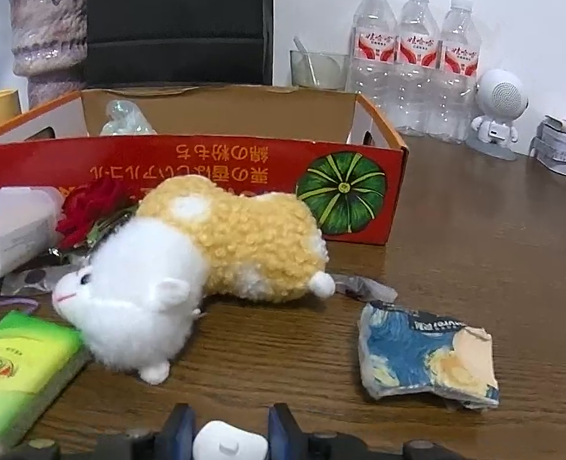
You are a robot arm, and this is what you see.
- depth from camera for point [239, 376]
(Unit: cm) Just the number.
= 18.8
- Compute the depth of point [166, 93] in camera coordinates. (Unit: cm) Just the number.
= 47.8
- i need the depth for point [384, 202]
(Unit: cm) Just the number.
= 29.1
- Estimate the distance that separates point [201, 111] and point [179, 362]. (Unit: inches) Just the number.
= 14.1
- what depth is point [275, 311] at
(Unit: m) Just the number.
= 0.232
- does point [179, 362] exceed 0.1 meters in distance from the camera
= Yes
